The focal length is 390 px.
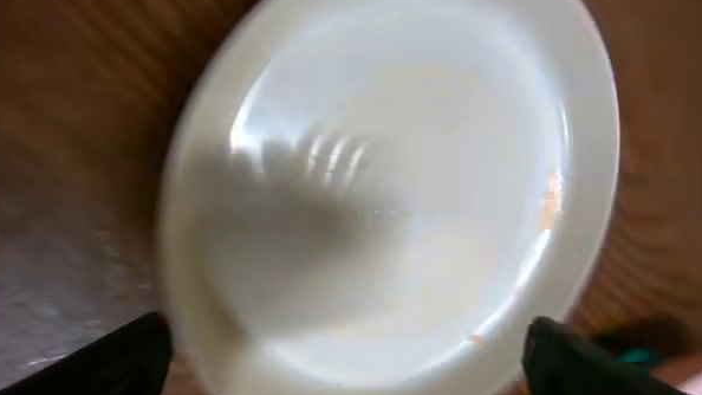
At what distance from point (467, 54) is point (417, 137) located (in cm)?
3.7

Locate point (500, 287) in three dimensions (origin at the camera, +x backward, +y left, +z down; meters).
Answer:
(-0.189, -0.074, 0.045)

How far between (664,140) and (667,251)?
7.5cm

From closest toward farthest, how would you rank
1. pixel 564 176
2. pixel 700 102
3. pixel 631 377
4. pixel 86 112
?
pixel 631 377 < pixel 86 112 < pixel 564 176 < pixel 700 102

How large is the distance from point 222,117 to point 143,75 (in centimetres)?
2.6

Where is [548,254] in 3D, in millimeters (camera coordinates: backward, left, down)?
(-195, -101, 29)

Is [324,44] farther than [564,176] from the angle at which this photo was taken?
No

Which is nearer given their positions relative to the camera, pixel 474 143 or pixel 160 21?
pixel 160 21

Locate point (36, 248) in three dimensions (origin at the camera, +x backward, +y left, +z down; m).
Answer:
(-0.114, 0.095, 0.016)

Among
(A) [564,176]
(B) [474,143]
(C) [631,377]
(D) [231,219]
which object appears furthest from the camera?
(A) [564,176]

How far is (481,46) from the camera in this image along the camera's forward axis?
0.150 meters

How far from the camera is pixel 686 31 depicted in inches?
8.17

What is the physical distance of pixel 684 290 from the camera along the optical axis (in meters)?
0.263

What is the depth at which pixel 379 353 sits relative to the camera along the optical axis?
0.561 feet

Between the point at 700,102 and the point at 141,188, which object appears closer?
the point at 141,188

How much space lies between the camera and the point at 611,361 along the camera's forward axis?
7.0 centimetres

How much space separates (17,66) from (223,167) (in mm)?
61

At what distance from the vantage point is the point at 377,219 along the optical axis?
0.155m

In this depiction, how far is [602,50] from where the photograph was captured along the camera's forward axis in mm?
170

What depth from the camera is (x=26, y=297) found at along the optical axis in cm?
11.6

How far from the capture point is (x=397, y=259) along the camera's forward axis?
0.163 meters

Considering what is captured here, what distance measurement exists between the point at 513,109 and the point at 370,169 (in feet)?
0.230

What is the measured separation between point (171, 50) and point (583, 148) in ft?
0.597
